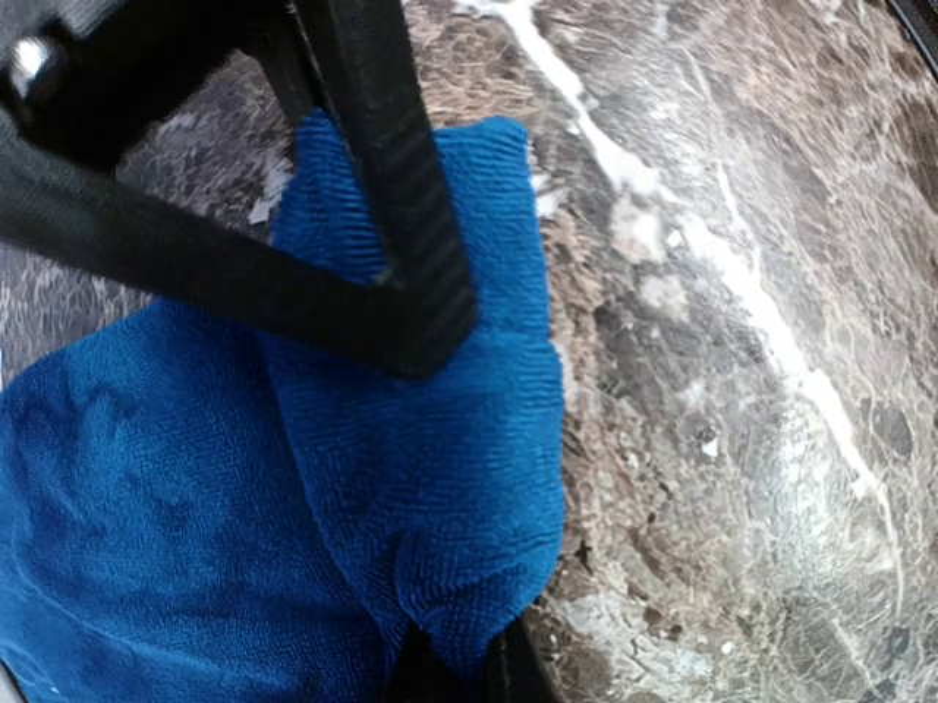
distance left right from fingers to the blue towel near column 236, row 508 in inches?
Approximately 2 inches to the left.

